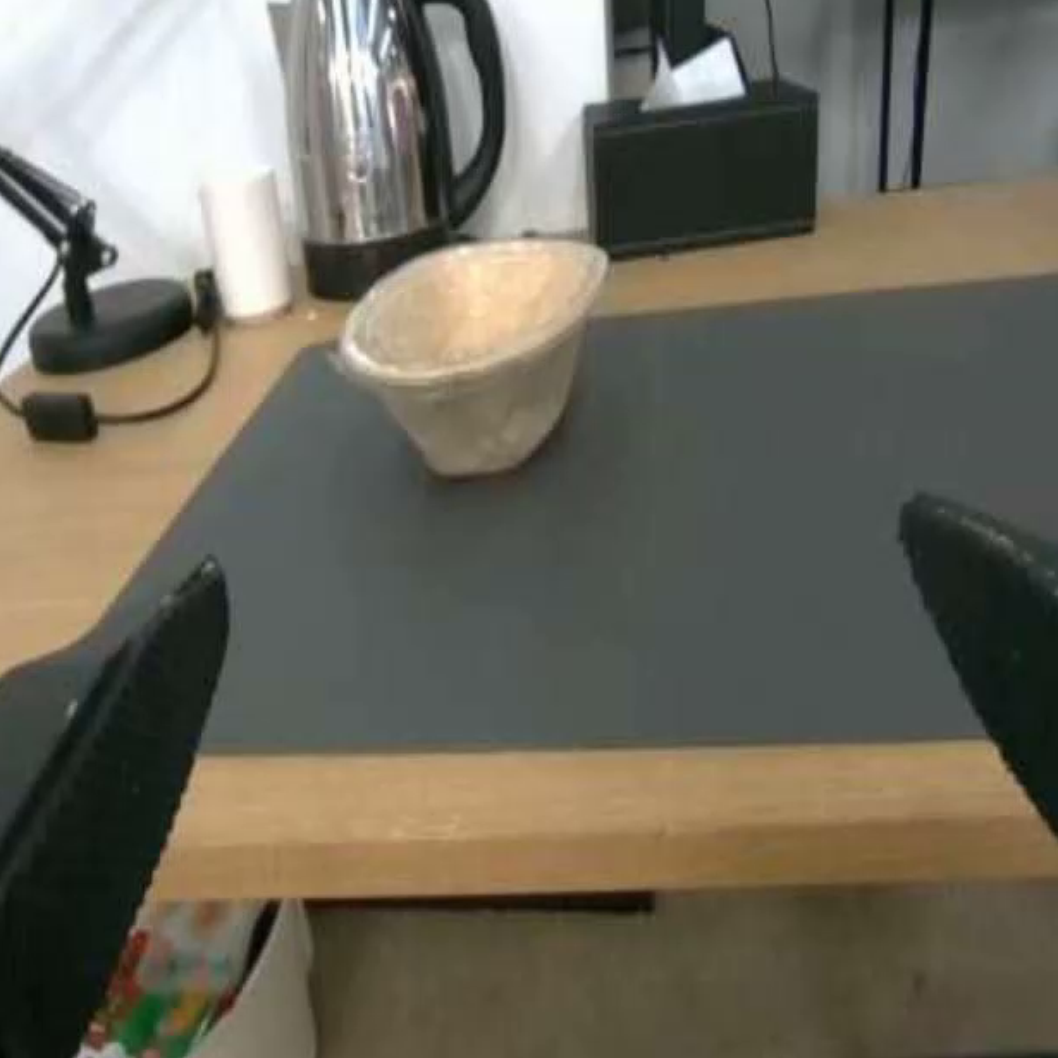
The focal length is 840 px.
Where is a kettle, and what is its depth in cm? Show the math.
Location: (384, 193)
Edges: (288, 116), (504, 116)
Size in pixels = 504 − 288 = 216 px
True size ≈ 20.0 cm
Distance from the camera = focal length × true size / size in pixels = 840 × 20.0 / 216 = 77.8 cm
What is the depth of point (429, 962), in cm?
121.4
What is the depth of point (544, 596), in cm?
36.9
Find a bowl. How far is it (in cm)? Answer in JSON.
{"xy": [482, 387], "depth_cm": 40.2}
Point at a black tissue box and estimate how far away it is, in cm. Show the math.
Location: (723, 172)
Edges: (586, 183), (817, 153)
Size in pixels = √((817 − 586)² + (183 − 153)²) = 233 px
True size ≈ 20.6 cm
Distance from the camera = focal length × true size / size in pixels = 840 × 20.6 / 233 = 74.3 cm
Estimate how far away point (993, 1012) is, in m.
1.071
